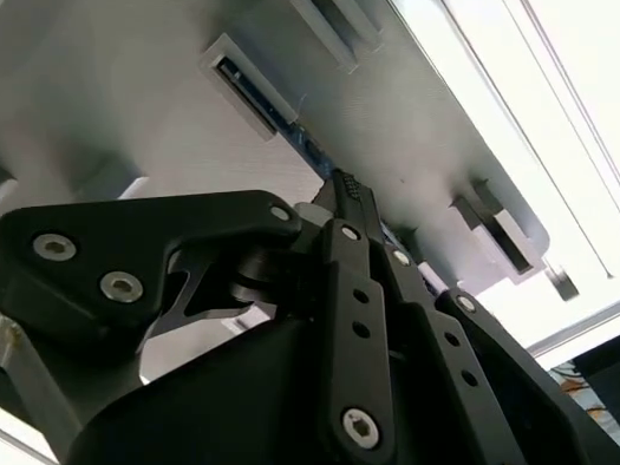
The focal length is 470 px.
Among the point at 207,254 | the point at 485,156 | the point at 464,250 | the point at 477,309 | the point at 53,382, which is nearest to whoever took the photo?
the point at 53,382

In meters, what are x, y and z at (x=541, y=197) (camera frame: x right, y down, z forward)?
(0.100, -0.015, 0.201)

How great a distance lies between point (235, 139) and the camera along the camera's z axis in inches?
7.29

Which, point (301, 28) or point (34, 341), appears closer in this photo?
point (34, 341)

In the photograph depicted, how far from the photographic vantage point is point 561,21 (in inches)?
6.56

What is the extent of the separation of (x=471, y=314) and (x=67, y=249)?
0.093 meters

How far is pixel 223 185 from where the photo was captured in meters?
0.195

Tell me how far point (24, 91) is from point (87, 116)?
2.5cm

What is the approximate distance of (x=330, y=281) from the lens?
97 mm

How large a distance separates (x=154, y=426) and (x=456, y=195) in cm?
16.3

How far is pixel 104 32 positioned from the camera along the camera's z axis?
0.547 ft

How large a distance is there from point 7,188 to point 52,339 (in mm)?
153

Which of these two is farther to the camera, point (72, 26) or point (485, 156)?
point (485, 156)

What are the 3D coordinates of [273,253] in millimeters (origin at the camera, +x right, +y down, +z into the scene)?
(-9, 5, 112)

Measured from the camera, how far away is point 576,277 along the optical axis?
0.222m

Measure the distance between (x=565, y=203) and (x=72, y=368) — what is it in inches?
7.88

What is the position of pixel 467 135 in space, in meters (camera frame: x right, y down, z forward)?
(0.062, -0.038, 0.183)

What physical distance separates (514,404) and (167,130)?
152 mm

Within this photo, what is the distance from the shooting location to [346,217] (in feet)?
0.447

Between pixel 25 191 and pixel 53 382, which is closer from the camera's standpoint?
pixel 53 382

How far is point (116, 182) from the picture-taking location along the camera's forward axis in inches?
7.15

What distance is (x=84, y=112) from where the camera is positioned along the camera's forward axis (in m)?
0.181

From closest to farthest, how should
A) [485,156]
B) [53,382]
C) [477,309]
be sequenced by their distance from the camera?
[53,382]
[477,309]
[485,156]
